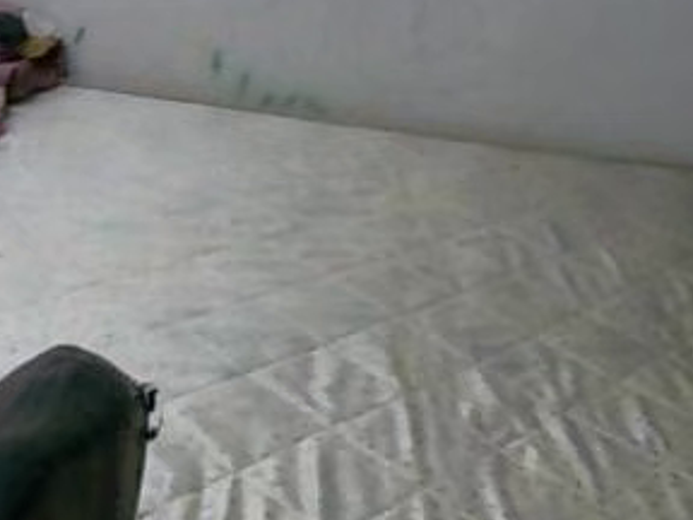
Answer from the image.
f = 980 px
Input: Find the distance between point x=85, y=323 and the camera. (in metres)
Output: About 0.830 m
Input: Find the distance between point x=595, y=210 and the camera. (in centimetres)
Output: About 122.6 cm
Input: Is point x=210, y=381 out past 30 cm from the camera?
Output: Yes
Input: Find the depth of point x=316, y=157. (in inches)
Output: About 49.0 in
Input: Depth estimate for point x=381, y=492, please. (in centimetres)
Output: About 68.9 cm
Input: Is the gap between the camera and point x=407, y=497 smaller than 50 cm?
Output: No
